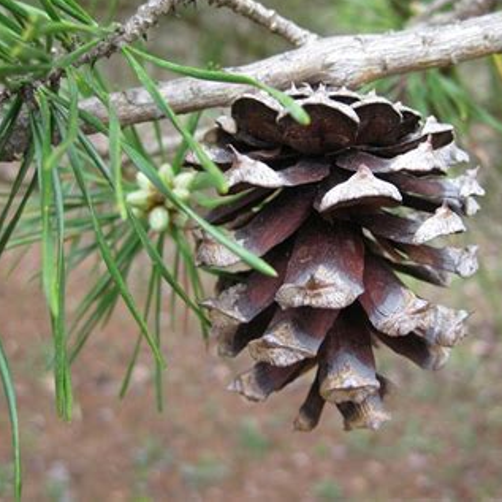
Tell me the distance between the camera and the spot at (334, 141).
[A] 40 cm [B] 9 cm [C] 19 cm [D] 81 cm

C

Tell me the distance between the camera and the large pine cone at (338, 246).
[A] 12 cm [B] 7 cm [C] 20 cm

C

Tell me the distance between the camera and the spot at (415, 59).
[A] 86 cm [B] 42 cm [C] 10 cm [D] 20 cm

D

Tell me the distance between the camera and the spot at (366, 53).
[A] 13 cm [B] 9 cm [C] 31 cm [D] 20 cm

D

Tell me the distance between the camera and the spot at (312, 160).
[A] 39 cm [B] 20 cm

B

